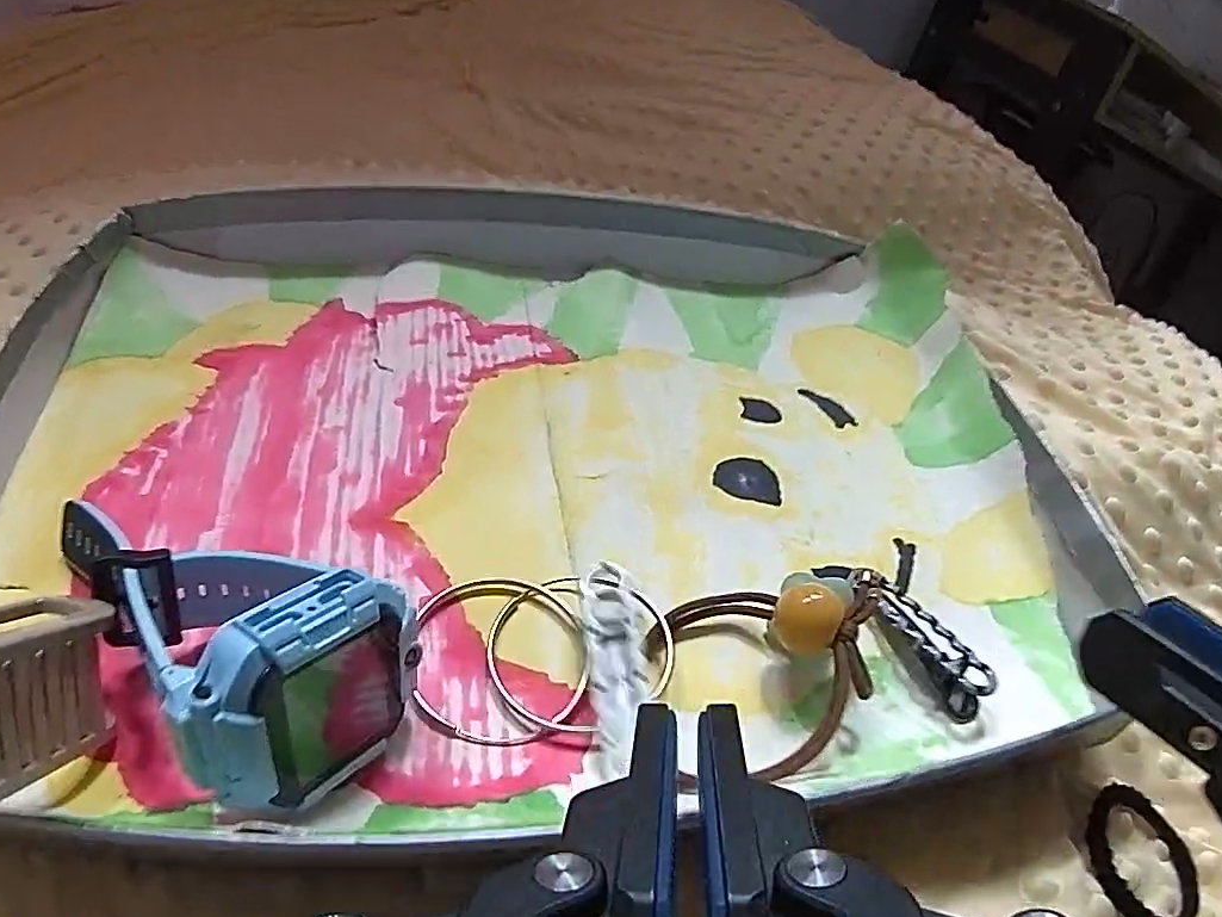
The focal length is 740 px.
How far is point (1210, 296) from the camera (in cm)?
140.4
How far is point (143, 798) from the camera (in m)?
0.115
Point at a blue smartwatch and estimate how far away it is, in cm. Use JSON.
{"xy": [293, 692], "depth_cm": 11.0}
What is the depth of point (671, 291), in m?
0.294
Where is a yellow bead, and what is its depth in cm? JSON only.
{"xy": [811, 612], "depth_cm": 17.0}
